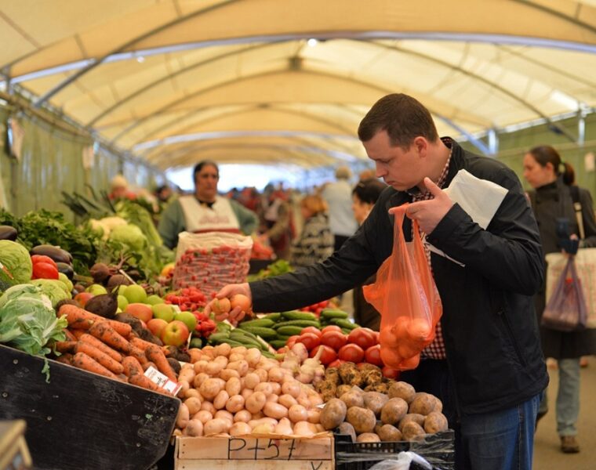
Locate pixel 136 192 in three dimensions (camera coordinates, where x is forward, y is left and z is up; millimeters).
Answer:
(14445, 3020, 801)

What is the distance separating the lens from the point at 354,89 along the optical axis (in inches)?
719

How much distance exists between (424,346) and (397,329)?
0.39 feet

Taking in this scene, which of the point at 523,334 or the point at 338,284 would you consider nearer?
the point at 523,334

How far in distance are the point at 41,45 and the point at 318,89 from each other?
37.8 ft

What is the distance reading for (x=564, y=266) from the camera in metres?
5.93

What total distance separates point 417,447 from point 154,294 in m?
2.50

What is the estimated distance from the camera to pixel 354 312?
525cm

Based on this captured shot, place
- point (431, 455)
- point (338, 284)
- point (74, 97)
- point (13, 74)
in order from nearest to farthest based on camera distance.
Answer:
point (431, 455)
point (338, 284)
point (13, 74)
point (74, 97)

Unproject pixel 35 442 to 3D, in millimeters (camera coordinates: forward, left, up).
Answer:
(2520, 857, -678)

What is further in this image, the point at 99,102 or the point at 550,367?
the point at 99,102

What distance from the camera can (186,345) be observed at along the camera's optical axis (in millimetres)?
3689

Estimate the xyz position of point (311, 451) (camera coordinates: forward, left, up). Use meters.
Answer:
(2.57, -0.05, -0.72)

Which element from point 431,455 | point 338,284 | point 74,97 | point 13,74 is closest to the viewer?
point 431,455

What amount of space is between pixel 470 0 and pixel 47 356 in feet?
26.6

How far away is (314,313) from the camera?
513 centimetres

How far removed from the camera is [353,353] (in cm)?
350

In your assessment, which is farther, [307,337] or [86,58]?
[86,58]

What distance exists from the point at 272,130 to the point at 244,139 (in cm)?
944

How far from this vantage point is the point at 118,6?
7.43m

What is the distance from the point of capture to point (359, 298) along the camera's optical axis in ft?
17.1

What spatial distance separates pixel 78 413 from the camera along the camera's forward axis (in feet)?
8.35

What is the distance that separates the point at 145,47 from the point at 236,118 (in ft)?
50.9
